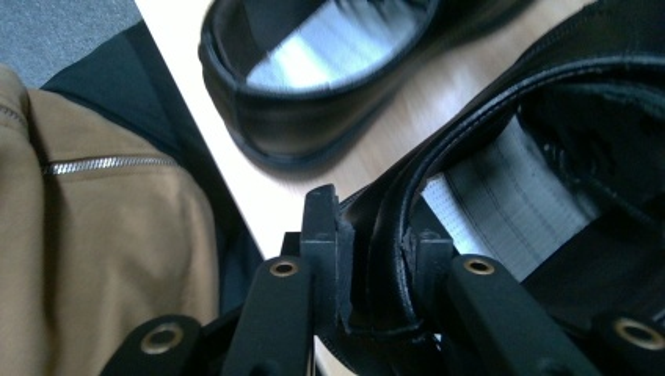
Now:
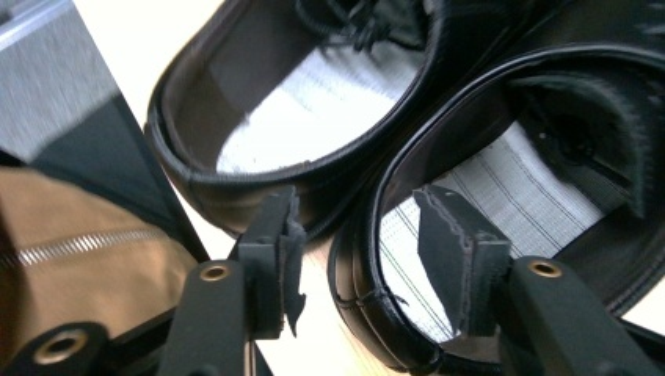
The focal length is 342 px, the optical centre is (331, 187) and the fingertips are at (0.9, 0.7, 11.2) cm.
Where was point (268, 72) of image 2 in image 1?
[290, 16]
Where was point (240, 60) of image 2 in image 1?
[269, 2]
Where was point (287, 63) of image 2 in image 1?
[306, 9]
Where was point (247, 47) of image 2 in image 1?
out of view
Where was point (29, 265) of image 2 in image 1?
[62, 175]
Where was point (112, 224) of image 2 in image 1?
[132, 150]
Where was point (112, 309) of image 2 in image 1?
[136, 220]
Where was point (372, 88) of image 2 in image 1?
[379, 39]
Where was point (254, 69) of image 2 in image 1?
[279, 12]
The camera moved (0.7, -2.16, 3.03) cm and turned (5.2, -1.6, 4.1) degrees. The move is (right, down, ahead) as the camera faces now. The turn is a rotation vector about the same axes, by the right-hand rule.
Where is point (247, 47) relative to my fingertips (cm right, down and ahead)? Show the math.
Match in image 1: out of view, so can't triangulate
Depth ≈ 15.5 cm
Right of the camera = (x - centre x) × depth / focal length = (247 - 331) × 15.5 / 342 = -3.8 cm
Down from the camera = (y - centre y) × depth / focal length = (47 - 187) × 15.5 / 342 = -6.3 cm
Offset = (right, down, depth) - fingertips = (-3.8, -6.3, 15.5) - (0.9, 0.7, 11.2) = (-4.7, -7.0, 4.3) cm
Between the fingers? no
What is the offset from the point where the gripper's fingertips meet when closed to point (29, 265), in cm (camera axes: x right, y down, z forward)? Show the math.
Match in image 1: (62, 175)
Lens distortion: small
With the camera's turn undone = (62, 175) rotated by (-5.2, 1.6, -4.1) degrees = (77, 225)
Shift in x = 77 - 29 = 48 px
Pixels from centre = 77 - 331 = -254 px
Depth = (focal length × move right - pixels from centre × move ahead) / shift = (342 × 0.7 - (-254) × 3.03) / 48 = (239.4 - (-769.62)) / 48 = 1009.02 / 48 = 21.0 cm
Right of the camera ≈ -18.8 cm
Down from the camera ≈ 4.8 cm
Offset = (right, down, depth) - fingertips = (-18.8, 4.8, 21.0) - (0.9, 0.7, 11.2) = (-19.7, 4.1, 9.8) cm
Between the fingers? no
